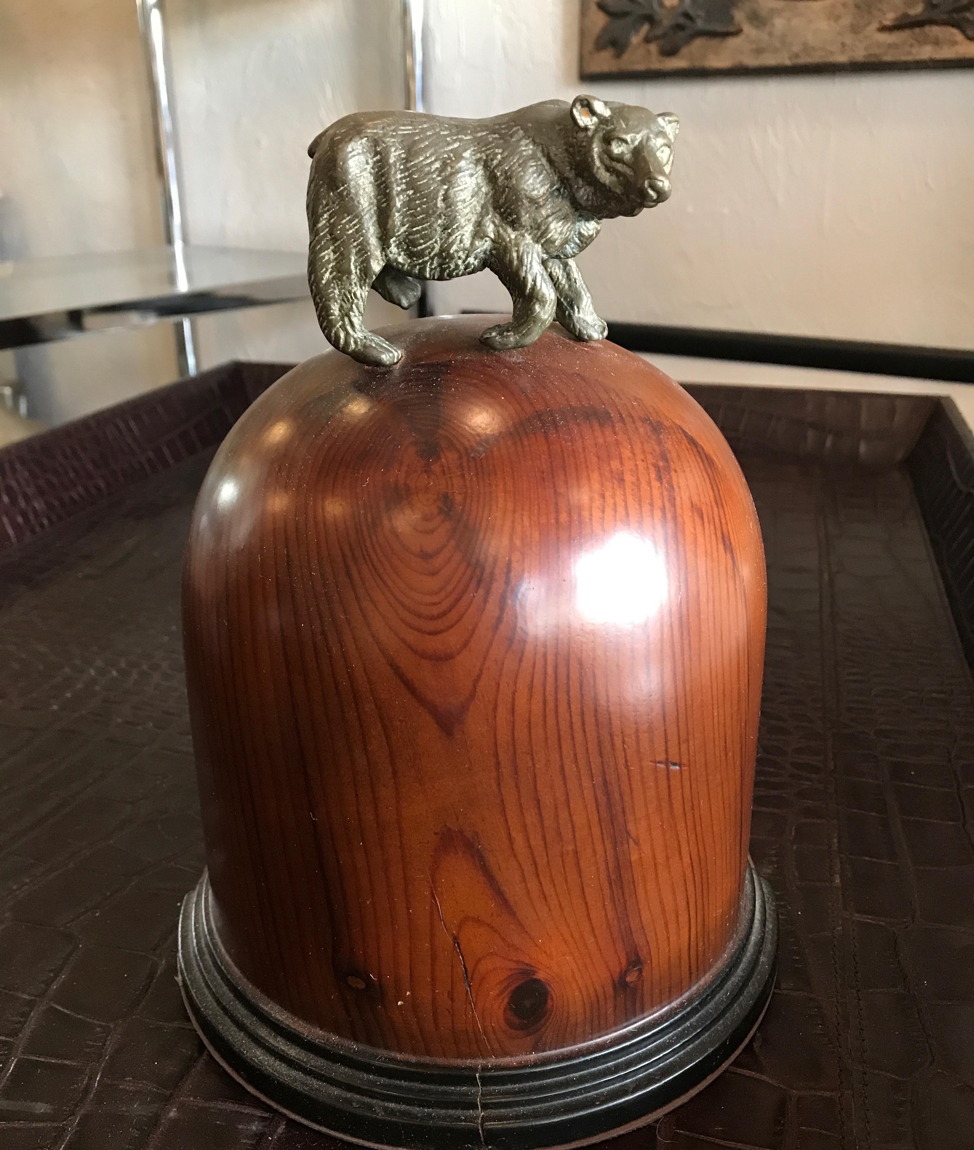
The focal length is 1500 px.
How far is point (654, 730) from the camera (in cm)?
39.2
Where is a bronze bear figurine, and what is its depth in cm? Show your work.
Location: (476, 209)
Opposite edges: (310, 251), (669, 161)
Size in the image = √((669 - 310)² + (251 - 161)²) = 370 px
Physical size ≈ 10.0 cm
Distance = focal length · physical size / size in the image = 1500 · 10.0 / 370 = 40.5 cm
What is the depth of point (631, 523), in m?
0.384
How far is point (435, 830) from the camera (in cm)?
39.0
